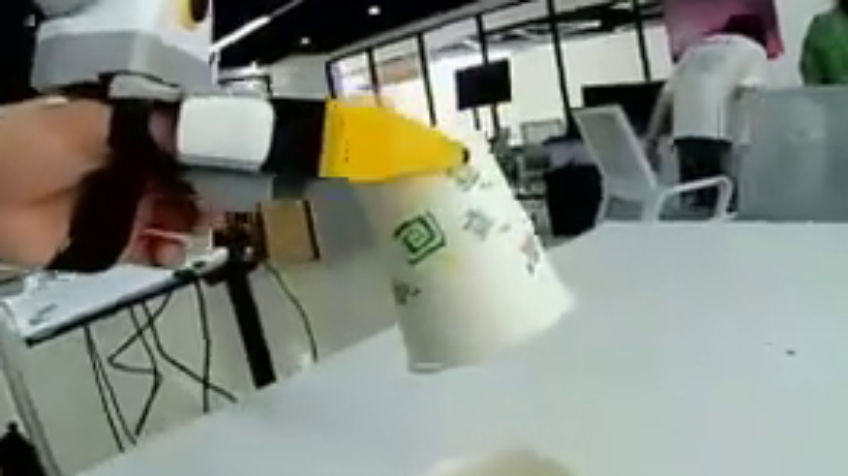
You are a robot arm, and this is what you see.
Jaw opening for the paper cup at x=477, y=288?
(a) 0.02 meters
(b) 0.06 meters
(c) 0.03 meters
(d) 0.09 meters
(b)
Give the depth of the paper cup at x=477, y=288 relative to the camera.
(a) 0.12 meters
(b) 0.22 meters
(b)
